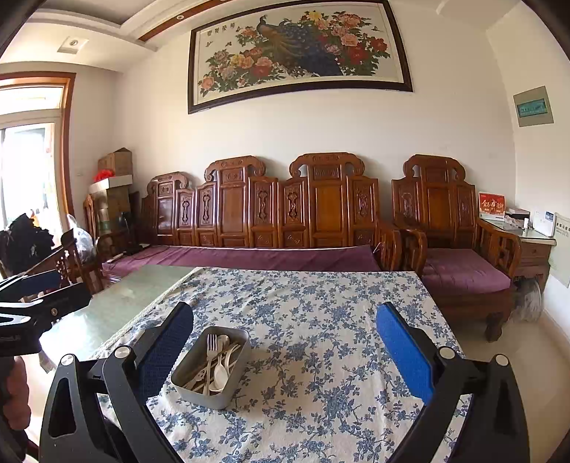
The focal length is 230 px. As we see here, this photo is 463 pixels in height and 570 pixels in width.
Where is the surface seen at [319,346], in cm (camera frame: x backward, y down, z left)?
(-50.2, 28.1, -8.5)

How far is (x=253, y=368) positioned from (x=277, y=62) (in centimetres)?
187.8

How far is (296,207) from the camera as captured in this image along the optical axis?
1.57 m

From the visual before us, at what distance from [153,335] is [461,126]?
6.496 feet

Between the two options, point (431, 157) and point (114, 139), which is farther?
point (114, 139)

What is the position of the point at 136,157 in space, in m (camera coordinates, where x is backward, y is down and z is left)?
(-1.893, -0.782, 1.527)

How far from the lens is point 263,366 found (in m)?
0.45

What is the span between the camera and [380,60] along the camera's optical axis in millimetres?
1213

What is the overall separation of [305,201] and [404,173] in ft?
2.41

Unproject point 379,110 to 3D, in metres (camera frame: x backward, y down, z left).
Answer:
(-1.347, -0.870, -0.671)

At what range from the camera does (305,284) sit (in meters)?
0.82

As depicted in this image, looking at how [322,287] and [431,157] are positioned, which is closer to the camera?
[322,287]

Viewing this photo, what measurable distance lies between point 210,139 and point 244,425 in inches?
73.19

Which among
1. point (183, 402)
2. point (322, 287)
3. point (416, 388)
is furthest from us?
point (322, 287)

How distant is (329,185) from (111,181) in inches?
75.64

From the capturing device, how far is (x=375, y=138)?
1411 mm

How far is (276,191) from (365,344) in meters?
1.27

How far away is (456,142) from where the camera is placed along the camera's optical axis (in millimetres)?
1237

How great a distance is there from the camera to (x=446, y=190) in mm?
1290

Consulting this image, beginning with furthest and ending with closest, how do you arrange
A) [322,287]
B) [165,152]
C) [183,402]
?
[165,152] > [322,287] > [183,402]

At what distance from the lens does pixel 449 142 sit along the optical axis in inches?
49.52

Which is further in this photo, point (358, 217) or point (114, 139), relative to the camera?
point (114, 139)

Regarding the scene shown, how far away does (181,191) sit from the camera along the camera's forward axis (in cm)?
180.6
